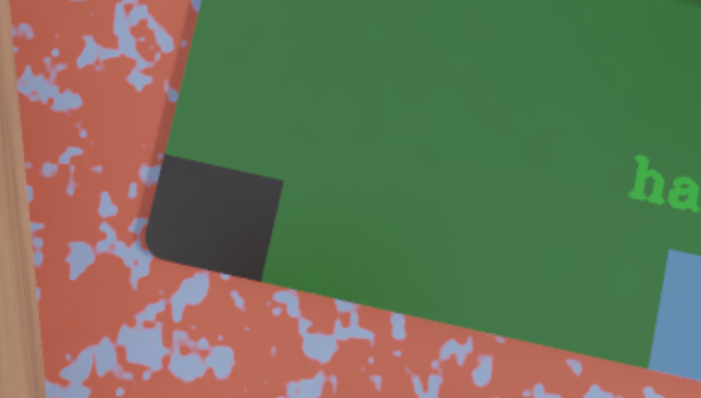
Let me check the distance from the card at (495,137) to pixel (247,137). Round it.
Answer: Around 3cm, point to point.
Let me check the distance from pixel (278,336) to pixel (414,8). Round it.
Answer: Around 5cm, point to point.
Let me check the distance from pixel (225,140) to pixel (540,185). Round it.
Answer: Around 4cm, point to point.
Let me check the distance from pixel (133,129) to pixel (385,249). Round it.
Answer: Around 4cm, point to point.
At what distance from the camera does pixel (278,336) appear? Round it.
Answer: That's 14cm.
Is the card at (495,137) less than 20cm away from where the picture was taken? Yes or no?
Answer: Yes.
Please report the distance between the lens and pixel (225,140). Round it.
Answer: Approximately 14cm.
